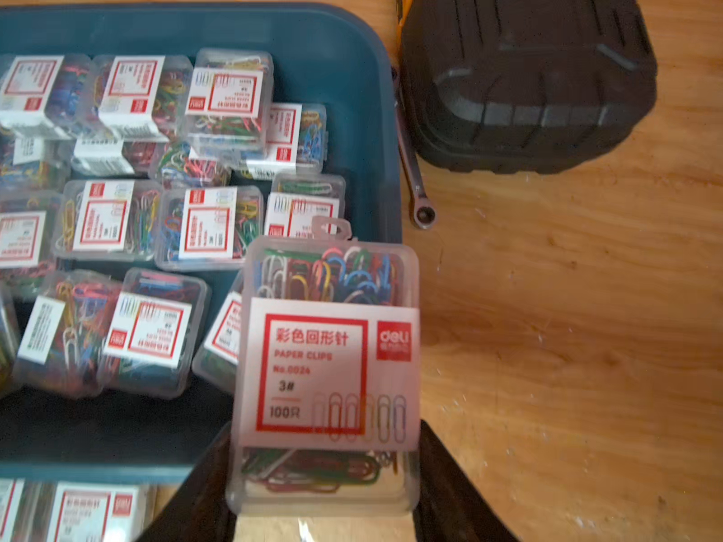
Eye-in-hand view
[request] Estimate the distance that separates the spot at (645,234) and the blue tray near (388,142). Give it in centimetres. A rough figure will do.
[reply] The distance is about 21 centimetres.
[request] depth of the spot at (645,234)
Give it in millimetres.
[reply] 250 millimetres.
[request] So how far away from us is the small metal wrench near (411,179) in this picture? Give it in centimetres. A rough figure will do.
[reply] Looks like 24 centimetres.
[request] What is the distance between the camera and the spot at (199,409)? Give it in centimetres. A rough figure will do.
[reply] Its depth is about 18 centimetres.
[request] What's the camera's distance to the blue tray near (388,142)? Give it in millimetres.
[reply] The blue tray near (388,142) sits about 166 millimetres away.
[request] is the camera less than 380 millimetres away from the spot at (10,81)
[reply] Yes.
